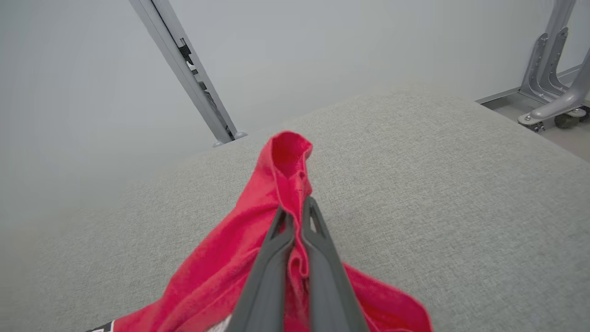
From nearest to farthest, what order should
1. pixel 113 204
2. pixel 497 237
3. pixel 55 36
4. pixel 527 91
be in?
pixel 497 237
pixel 113 204
pixel 55 36
pixel 527 91

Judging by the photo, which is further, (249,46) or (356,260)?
(249,46)

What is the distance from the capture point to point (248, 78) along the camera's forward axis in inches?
23.15

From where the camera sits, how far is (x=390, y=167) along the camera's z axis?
23.4cm

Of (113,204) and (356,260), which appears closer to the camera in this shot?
(356,260)

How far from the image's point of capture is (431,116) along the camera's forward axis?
28.2cm

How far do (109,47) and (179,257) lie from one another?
1.778 feet

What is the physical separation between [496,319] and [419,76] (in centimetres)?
70.5

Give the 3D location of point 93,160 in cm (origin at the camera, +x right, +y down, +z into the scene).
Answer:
(-57.0, -6.7, 62.8)

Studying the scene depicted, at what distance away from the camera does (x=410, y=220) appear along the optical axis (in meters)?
0.188

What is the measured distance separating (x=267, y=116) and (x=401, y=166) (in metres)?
0.505

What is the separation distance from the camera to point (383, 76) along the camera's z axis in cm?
64.4

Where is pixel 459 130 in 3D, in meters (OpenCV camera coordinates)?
(0.183, -0.059, 0.250)

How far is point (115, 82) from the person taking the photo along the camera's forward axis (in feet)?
1.726

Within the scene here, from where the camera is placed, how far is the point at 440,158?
0.739 feet

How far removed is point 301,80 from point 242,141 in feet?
1.087

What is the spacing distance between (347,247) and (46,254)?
39.8 centimetres

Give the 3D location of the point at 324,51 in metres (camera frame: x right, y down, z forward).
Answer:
(0.076, -0.338, 0.577)

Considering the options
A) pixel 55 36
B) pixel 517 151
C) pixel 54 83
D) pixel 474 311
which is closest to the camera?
pixel 474 311

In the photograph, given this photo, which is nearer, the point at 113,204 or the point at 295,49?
the point at 113,204

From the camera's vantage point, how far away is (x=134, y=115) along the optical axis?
578 millimetres

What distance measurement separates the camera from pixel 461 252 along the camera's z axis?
15.8 cm

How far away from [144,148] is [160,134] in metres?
0.067
